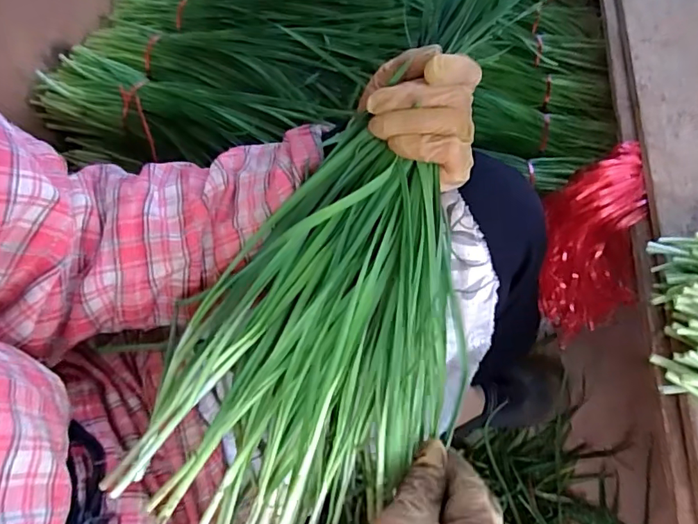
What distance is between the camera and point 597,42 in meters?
0.730

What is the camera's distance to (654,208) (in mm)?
429

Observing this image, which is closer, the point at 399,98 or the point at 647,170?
the point at 399,98

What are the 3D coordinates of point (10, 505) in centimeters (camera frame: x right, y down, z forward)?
(-13.8, 9.9, 22.4)

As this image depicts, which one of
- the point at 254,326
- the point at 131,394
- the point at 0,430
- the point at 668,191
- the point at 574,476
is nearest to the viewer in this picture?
the point at 0,430

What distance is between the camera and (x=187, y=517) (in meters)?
0.321

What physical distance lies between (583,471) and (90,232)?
2.173 ft

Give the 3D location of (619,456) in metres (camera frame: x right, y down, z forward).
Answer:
(0.367, 0.260, 0.678)

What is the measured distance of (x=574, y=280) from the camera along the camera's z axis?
49.5 centimetres

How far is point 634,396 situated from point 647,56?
1.467 ft

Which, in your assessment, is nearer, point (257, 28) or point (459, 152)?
point (459, 152)

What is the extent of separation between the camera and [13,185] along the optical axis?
26.8 cm

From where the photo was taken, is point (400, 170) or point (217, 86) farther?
point (217, 86)

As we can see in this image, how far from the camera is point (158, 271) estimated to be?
316mm

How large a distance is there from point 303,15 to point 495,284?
0.489 meters

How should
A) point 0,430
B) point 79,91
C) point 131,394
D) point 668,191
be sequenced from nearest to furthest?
point 0,430 → point 131,394 → point 668,191 → point 79,91

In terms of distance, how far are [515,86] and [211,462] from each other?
23.54 inches

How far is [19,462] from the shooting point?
22.8 centimetres

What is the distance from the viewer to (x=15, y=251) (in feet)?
0.936

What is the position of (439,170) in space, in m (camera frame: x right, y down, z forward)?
(0.056, -0.057, 0.304)

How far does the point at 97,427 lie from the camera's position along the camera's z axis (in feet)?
1.050

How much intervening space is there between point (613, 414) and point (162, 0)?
862 mm

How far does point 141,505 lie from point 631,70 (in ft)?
1.883
